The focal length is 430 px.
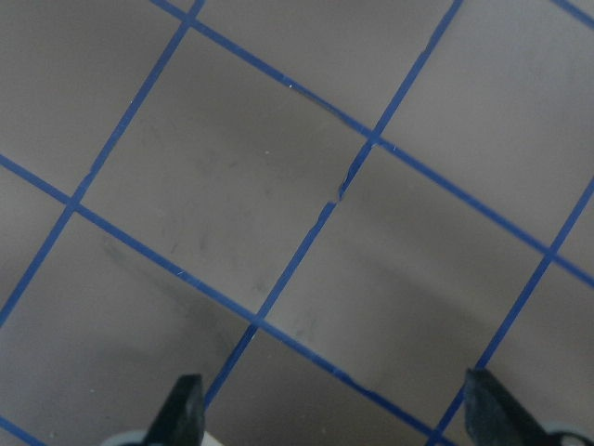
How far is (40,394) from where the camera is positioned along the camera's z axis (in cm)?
46.9

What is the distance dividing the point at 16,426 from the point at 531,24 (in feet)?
2.37

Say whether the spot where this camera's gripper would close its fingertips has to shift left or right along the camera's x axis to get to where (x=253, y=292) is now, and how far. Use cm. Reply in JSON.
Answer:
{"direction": "left", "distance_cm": 6.1}

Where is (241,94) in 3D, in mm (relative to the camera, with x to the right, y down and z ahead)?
(-62, -142, 471)

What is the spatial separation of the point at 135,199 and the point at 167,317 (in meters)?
0.13

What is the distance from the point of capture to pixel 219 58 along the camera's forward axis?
1.543 ft

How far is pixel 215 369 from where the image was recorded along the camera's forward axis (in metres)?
0.47

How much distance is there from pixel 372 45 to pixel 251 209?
0.23 meters

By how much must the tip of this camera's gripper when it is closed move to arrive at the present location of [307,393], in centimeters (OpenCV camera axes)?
(-0.2, 12.9, 31.6)

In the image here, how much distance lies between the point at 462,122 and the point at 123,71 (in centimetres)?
37.6

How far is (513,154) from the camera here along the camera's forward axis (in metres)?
0.48

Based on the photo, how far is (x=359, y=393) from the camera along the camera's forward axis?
47.9cm

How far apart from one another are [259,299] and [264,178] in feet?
0.44

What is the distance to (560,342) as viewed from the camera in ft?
1.59

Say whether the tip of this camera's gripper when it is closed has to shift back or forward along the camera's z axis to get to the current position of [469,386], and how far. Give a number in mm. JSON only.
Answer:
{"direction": "back", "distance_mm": 19}

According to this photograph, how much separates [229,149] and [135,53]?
145 mm

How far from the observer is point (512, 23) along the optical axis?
0.48 metres

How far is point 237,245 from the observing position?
0.47m

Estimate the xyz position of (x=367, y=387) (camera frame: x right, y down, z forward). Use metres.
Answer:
(0.077, 0.181, 0.479)

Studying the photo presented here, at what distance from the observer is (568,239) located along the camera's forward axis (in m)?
0.48

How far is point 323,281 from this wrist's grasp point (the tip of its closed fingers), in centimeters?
31.6

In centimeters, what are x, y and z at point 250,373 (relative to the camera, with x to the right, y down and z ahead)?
(-5.3, 16.4, 47.5)
